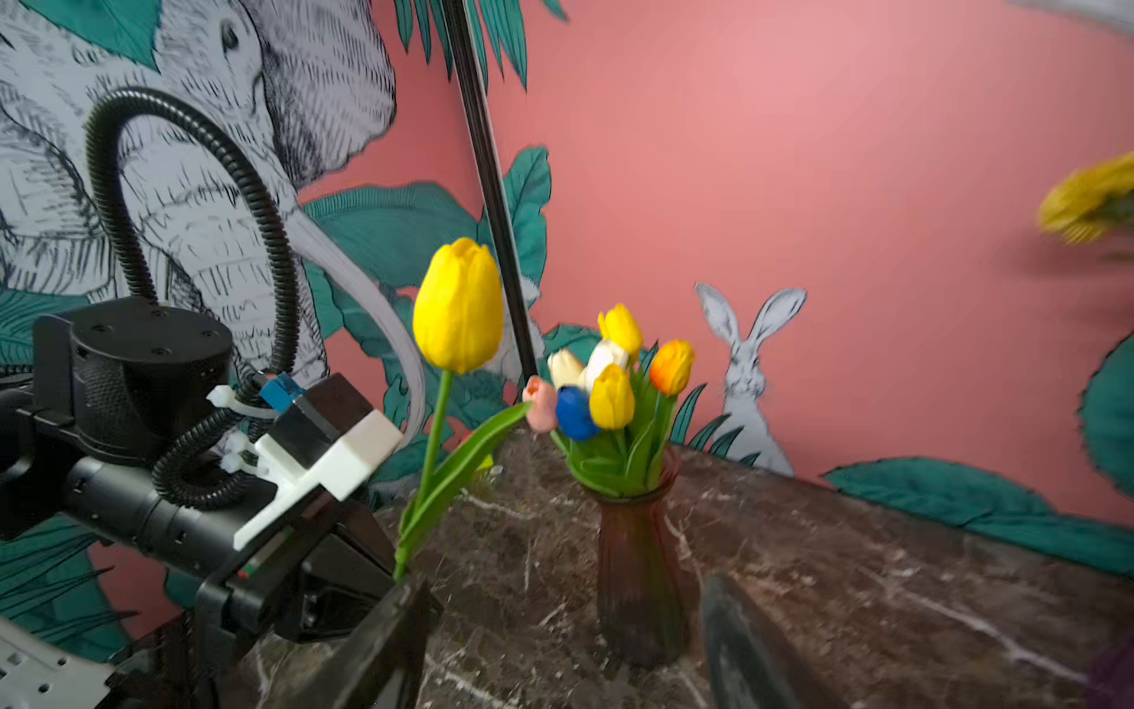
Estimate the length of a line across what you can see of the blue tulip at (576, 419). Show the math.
True span ≈ 4.2 cm
Opposite edges: (564, 386), (584, 440)
Apparent span = sqrt((584 - 564)^2 + (440 - 386)^2) = 58 px
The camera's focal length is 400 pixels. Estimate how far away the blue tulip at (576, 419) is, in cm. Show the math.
Depth = focal length * true span / apparent span = 400 * 4.2 / 58 = 29.0 cm
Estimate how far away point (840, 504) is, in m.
0.570
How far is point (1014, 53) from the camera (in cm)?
38.2
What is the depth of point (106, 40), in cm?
48.1
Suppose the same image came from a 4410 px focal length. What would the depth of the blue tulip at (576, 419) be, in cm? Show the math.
Depth = focal length * true span / apparent span = 4410 * 4.2 / 58 = 319.3 cm
